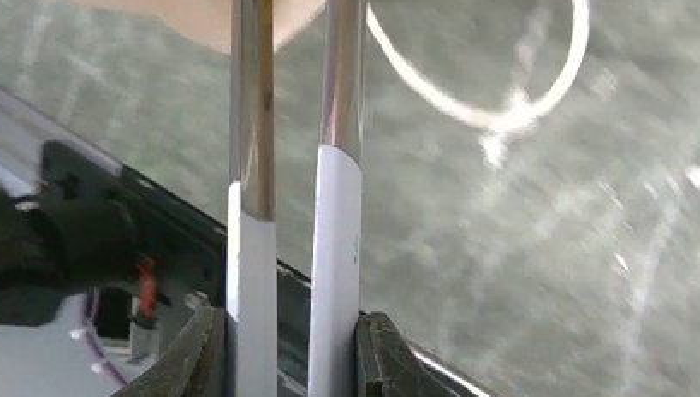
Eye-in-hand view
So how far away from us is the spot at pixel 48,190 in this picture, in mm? 546 mm
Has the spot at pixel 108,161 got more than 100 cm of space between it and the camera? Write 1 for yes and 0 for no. 0
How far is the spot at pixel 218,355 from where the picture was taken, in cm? 11.8 cm
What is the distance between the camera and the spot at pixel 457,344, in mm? 370 mm
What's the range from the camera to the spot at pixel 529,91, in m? 0.328 m
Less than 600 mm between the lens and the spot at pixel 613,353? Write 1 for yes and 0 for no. 1
